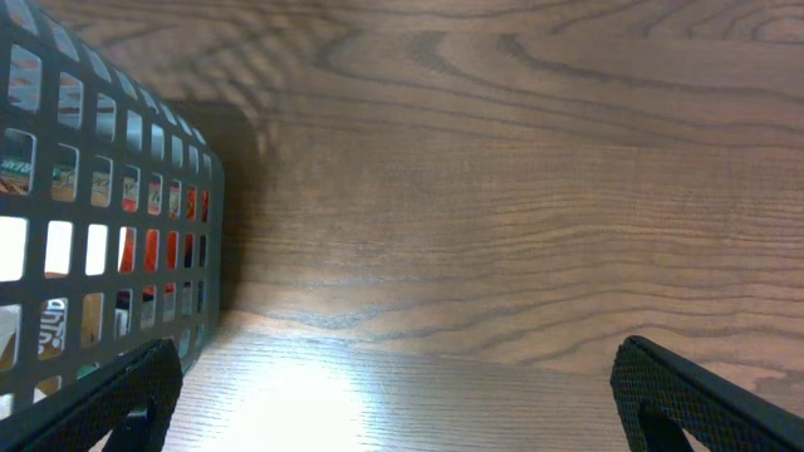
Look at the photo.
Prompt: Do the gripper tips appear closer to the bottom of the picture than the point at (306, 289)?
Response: yes

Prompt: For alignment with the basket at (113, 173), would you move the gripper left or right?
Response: left

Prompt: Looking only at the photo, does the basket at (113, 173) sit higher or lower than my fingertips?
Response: higher

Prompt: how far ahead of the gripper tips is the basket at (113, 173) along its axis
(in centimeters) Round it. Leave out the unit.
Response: 14

